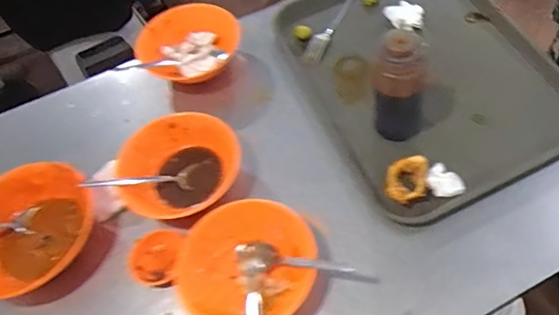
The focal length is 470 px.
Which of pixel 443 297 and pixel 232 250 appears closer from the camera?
pixel 443 297

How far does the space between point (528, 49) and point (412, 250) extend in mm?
399

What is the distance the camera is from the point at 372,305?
56.1cm

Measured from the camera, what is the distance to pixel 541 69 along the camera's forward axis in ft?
2.267

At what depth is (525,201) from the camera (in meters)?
0.581

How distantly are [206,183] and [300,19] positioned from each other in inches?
12.87

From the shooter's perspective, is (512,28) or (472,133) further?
(512,28)

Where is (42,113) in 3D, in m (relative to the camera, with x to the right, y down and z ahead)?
(-0.381, -0.074, 0.842)

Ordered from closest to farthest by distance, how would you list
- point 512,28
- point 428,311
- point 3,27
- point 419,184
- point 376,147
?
1. point 428,311
2. point 419,184
3. point 376,147
4. point 512,28
5. point 3,27

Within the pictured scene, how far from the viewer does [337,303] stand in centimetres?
57.3

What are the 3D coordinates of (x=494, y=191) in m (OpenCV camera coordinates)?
(0.284, 0.045, 0.597)

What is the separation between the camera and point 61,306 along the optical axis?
2.134ft

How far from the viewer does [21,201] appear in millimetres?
698

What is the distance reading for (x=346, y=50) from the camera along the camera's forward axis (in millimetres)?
760

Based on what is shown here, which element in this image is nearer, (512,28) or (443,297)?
(443,297)

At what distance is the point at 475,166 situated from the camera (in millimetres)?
620

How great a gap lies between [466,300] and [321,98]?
13.94 inches

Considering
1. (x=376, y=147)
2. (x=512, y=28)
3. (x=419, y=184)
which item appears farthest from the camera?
(x=512, y=28)

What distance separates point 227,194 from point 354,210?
169 mm

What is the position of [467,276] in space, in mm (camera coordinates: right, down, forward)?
(227, 143, 550)

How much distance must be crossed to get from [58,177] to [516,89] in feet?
2.203

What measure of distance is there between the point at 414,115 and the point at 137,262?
411mm

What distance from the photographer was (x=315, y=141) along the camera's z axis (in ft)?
2.285
